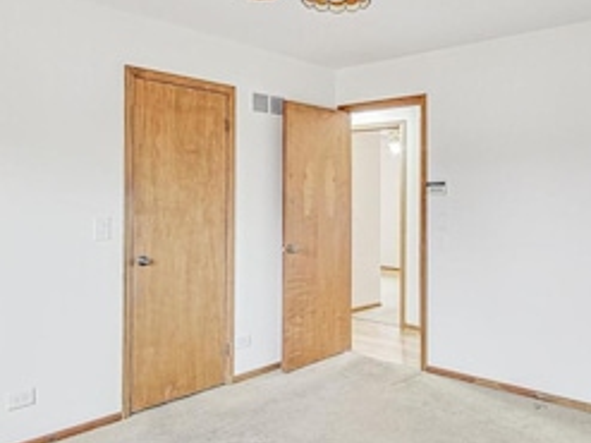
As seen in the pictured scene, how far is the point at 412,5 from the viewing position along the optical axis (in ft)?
11.1

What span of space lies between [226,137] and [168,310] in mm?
1279

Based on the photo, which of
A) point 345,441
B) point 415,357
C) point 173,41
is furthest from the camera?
point 415,357

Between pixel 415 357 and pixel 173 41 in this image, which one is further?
pixel 415 357

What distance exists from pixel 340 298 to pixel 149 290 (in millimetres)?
1860

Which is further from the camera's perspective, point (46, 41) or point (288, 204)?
point (288, 204)

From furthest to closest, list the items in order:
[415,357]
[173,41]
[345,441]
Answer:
[415,357]
[173,41]
[345,441]

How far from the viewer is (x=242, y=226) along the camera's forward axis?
14.2ft

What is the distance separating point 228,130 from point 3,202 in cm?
160

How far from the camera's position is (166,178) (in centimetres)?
382

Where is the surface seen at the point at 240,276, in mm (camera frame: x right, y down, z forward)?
(-398, 418, 4309)

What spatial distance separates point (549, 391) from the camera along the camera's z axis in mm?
3790

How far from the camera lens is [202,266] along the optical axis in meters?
4.03

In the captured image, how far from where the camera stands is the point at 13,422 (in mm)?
3144

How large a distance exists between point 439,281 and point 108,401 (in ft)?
8.15

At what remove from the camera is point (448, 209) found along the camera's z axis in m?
4.34

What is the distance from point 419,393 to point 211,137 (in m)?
2.32

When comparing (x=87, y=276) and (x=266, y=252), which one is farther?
(x=266, y=252)

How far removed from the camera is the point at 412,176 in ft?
22.9

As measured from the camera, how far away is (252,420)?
3526 millimetres

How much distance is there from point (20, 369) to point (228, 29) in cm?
247

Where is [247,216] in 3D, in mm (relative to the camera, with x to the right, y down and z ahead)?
(-348, -29, 4359)

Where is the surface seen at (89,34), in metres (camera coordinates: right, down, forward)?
(-1.19, -1.09, 3.46)
